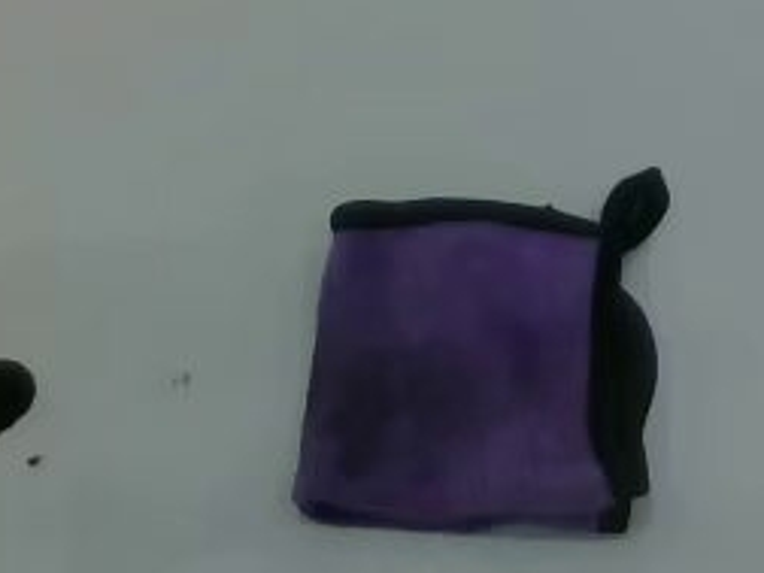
the rag est. width ... 11.1cm
